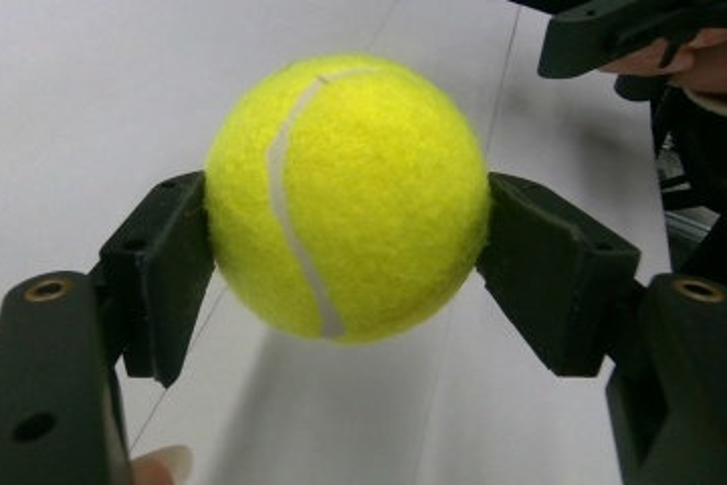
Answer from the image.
- I'd like to know the width of the tennis ball. In millimeters, please. Reply in plain English.
- Around 53 mm across.
